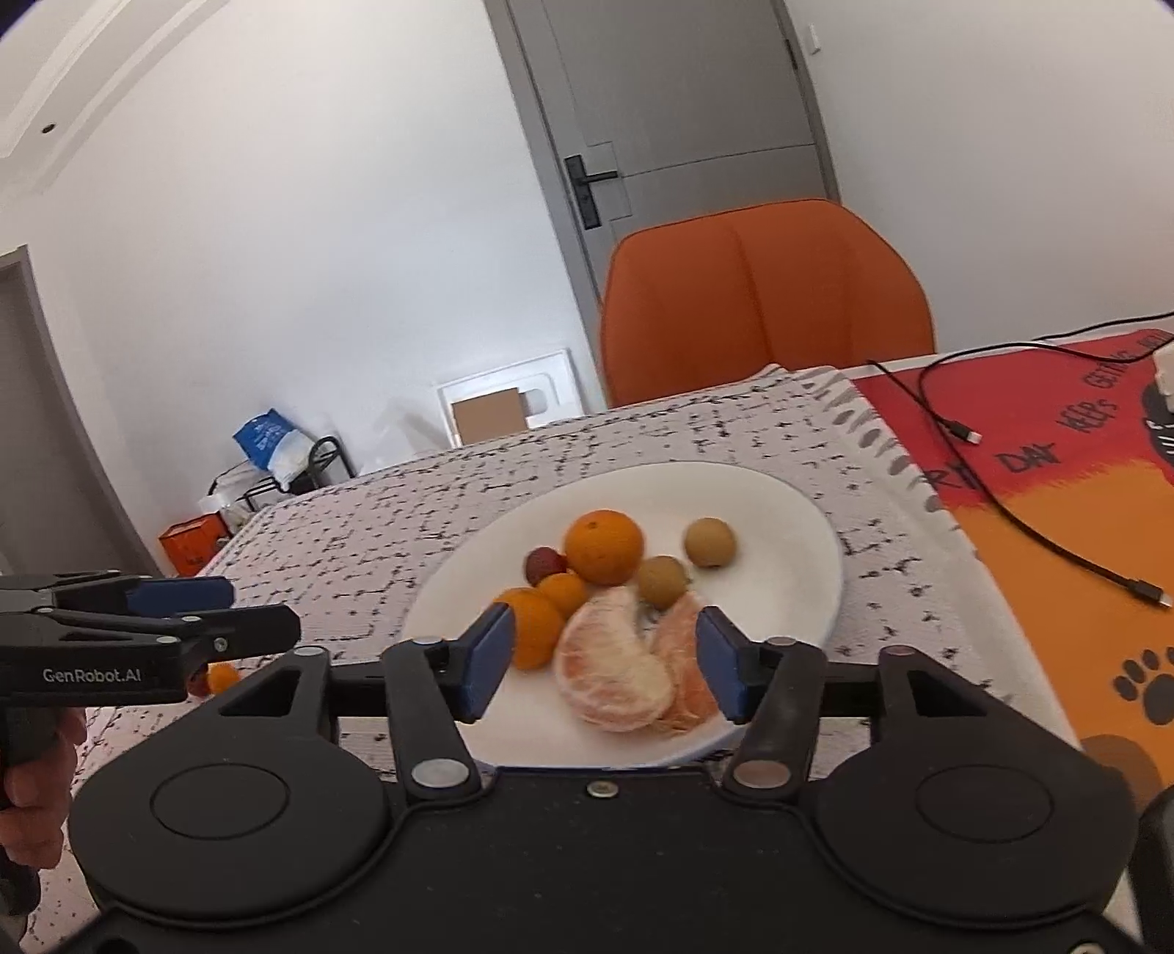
<question>When adding a border on one side to centre the white plate near (784,581), which side is left without a border, right or left?
a) right
b) left</question>
<answer>b</answer>
<question>Ignoring the half of the frame that the part of the white plate near (784,581) is missing from, which half remains to look at, right or left?
a) right
b) left</question>
<answer>a</answer>
